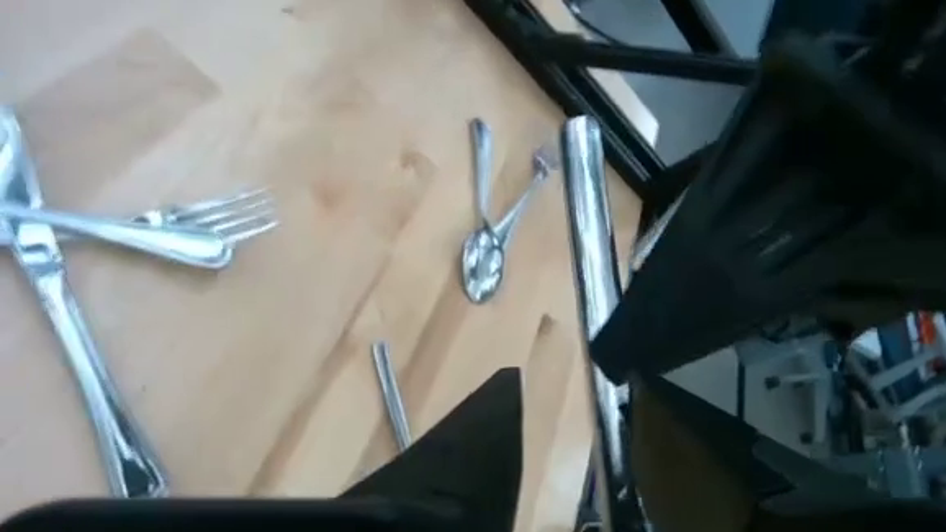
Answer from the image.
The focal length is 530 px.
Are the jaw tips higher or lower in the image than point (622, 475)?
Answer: higher
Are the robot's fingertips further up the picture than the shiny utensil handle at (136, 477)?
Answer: yes
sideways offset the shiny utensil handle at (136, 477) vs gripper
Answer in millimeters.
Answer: left 186 mm
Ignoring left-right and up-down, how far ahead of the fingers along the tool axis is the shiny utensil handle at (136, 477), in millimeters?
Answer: 97 mm
